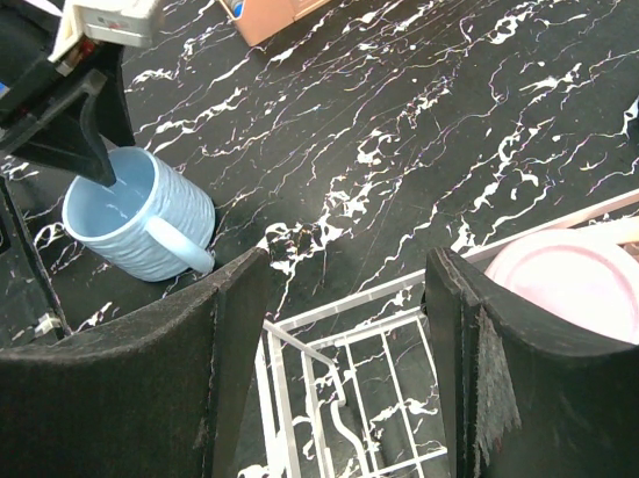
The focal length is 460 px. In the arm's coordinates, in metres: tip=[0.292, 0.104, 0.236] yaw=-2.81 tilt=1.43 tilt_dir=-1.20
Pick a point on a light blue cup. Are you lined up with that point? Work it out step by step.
Light blue cup: pixel (148, 223)
Spot straight below the gripper: (425, 379)
Offset right in the picture ≈ -0.205 m
Offset up in the picture ≈ 0.114 m
Picture right, in the arm's axes = (cos(yaw), sin(yaw)) = (cos(-2.81), sin(-2.81)) = (-0.946, -0.326)
Picture up, in the arm's axes = (-sin(yaw), cos(yaw)) = (0.326, -0.946)
Move = offset right · picture right + offset up · picture up = -0.205 · (-0.946, -0.326) + 0.114 · (0.326, -0.946) = (0.231, -0.041) m
Goal = tip + move = (0.292, 0.104) + (0.231, -0.041) = (0.523, 0.063) m
Distance to move = √(0.231² + (-0.041)²) = 0.235 m
Lined up (within 0.02 m)? 0.235 ≥ 0.02, so no
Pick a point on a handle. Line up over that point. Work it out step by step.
Handle: pixel (631, 229)
Spot straight below the gripper: (425, 379)
Offset right in the picture ≈ 0.124 m
Offset up in the picture ≈ 0.044 m
Picture right, in the arm's axes = (cos(yaw), sin(yaw)) = (cos(-2.81), sin(-2.81)) = (-0.946, -0.326)
Picture up, in the arm's axes = (-sin(yaw), cos(yaw)) = (0.326, -0.946)
Move = offset right · picture right + offset up · picture up = 0.124 · (-0.946, -0.326) + 0.044 · (0.326, -0.946) = (-0.103, -0.082) m
Goal = tip + move = (0.292, 0.104) + (-0.103, -0.082) = (0.189, 0.022) m
Distance to move = √((-0.103)² + (-0.082)²) = 0.132 m
Lined up to begin with (within 0.02 m)? 0.132 ≥ 0.02, so no
